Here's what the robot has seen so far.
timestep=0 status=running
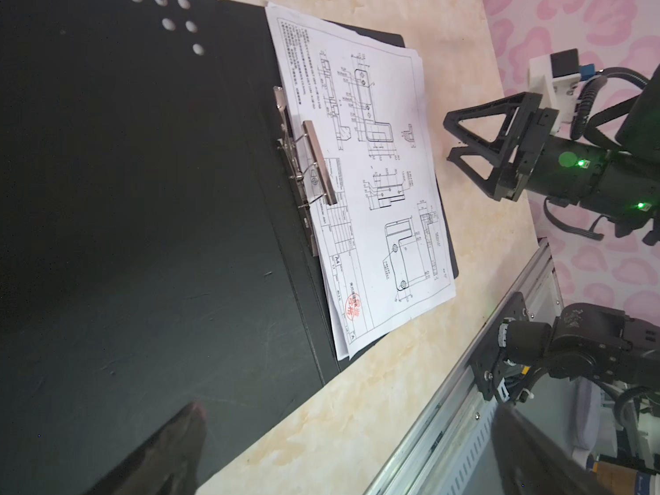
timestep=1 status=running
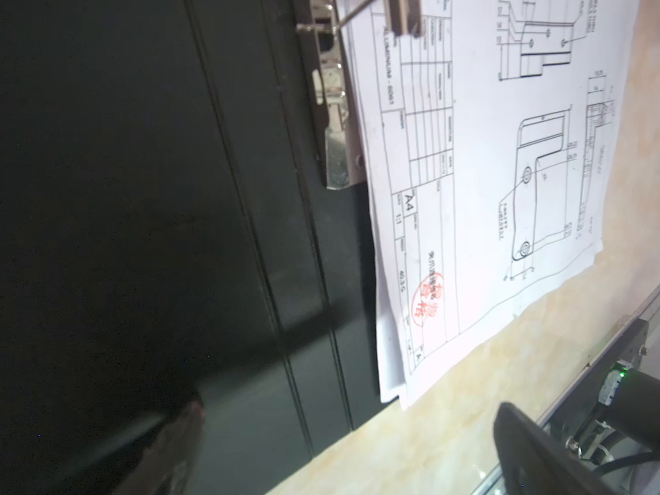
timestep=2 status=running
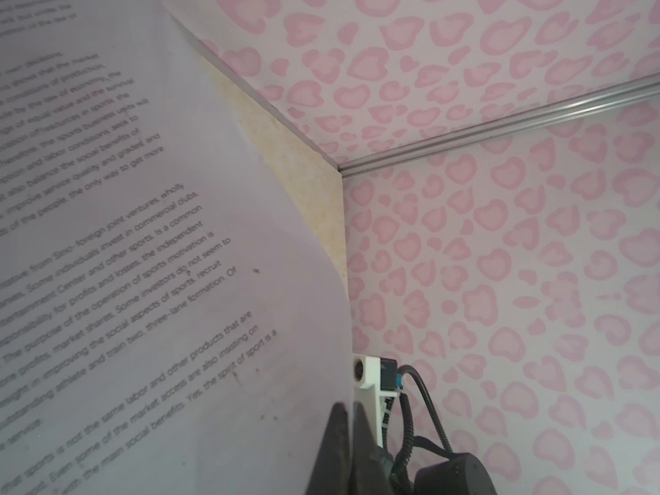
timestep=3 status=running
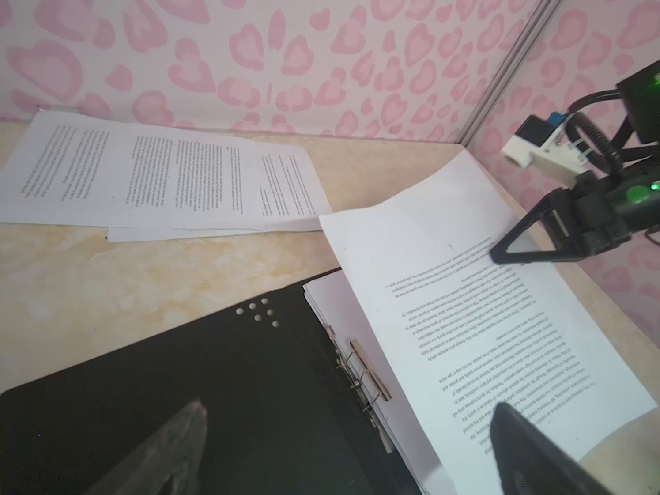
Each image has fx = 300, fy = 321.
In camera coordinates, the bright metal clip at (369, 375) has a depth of thirteen inches.
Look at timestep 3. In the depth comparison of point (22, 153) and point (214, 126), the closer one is point (22, 153).
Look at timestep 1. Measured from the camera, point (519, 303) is seven inches away.
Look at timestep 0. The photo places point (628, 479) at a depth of twenty-one inches.
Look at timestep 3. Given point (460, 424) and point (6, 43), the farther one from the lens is point (6, 43).
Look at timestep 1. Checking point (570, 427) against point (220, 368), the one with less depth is point (220, 368).
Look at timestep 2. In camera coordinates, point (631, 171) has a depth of twenty-two inches.
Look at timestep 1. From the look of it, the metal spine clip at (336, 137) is four inches from the camera.
